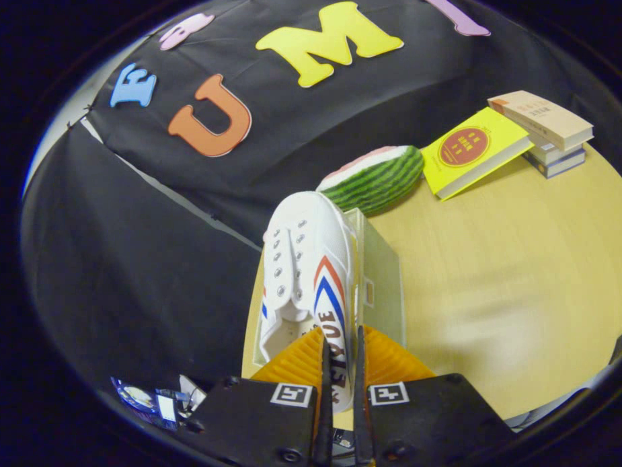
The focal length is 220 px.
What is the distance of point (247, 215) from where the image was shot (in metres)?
1.023

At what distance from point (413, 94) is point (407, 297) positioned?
2.166ft

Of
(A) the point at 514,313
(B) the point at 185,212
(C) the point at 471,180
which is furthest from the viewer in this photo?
(B) the point at 185,212

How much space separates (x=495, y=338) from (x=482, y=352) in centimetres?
3.3

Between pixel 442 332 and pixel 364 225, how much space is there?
25.1cm

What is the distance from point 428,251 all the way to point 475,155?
26.9cm

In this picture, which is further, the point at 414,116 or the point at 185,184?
the point at 185,184

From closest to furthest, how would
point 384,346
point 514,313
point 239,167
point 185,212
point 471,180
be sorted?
point 384,346, point 514,313, point 471,180, point 239,167, point 185,212

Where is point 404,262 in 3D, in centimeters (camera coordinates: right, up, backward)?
(19.1, -6.9, -41.4)

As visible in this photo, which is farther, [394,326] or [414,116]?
[414,116]

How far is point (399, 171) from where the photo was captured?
0.439 metres

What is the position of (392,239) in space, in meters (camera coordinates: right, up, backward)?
(0.185, -0.015, -0.471)

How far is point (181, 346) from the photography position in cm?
77.0

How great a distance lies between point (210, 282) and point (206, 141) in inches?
28.63

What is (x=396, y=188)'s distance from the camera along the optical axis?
45.6cm

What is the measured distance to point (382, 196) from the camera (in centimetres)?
47.1

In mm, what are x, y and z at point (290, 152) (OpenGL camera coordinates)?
(-81, 327, -716)

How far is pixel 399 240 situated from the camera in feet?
1.492

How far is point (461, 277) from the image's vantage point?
0.310 metres

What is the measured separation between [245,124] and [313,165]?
1.005 feet

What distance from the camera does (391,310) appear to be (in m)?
0.300

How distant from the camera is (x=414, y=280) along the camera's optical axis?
0.375 metres

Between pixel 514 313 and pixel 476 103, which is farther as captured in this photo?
pixel 476 103
